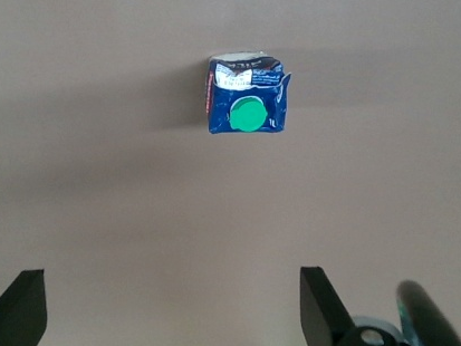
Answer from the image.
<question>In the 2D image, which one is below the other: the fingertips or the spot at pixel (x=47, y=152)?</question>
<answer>The fingertips</answer>
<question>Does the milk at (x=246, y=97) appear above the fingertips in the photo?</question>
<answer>Yes</answer>
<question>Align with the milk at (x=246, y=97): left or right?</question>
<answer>Right</answer>
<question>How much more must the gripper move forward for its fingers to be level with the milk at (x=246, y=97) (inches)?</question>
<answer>9.0 in</answer>
